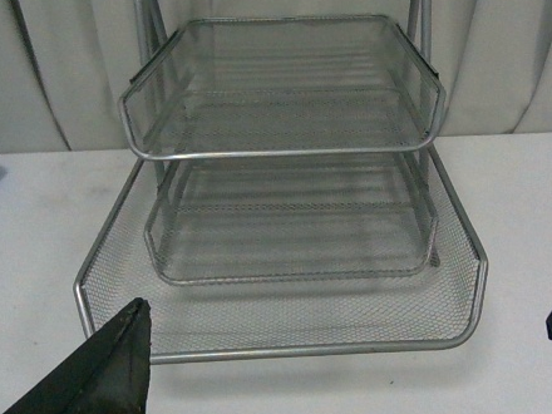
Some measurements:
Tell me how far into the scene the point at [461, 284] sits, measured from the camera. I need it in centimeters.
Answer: 31.2
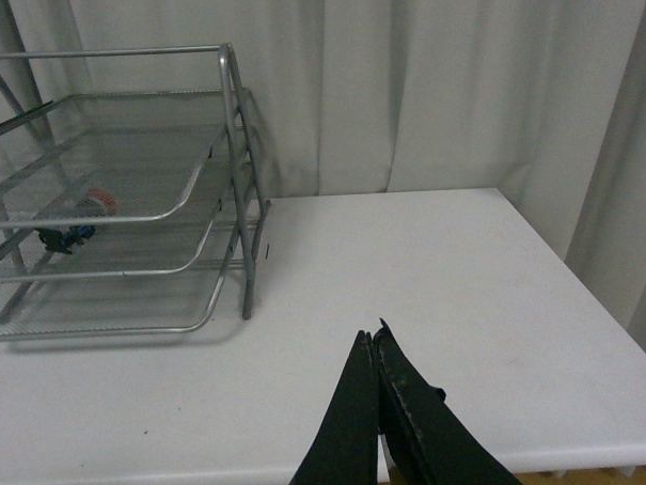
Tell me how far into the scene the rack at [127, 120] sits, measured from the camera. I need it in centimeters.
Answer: 60.9
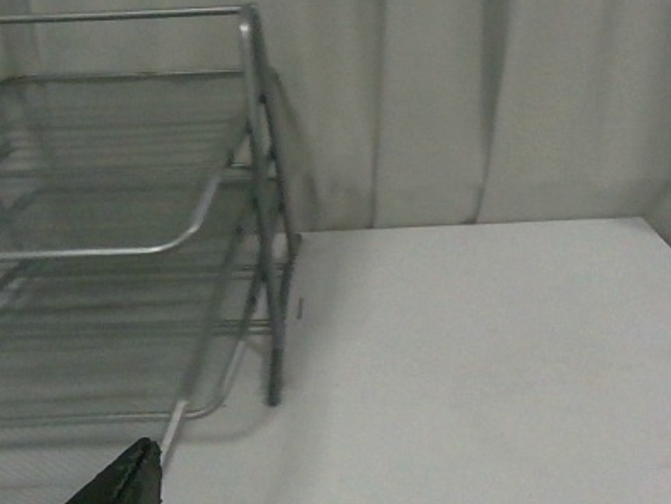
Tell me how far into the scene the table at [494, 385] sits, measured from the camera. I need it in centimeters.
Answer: 51.0
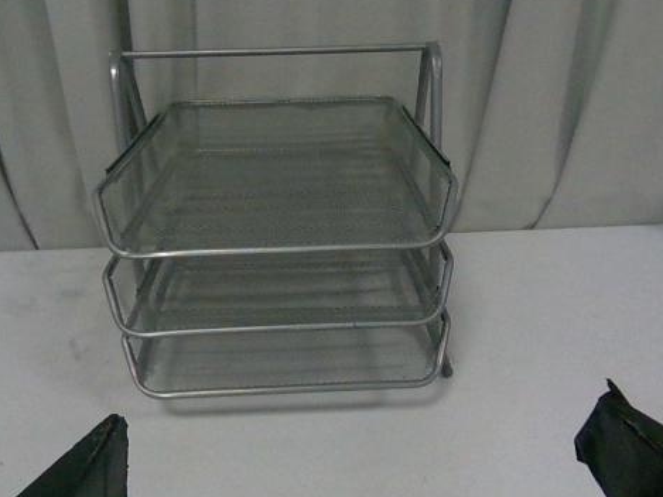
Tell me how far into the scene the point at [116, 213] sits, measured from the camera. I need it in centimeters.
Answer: 43.5
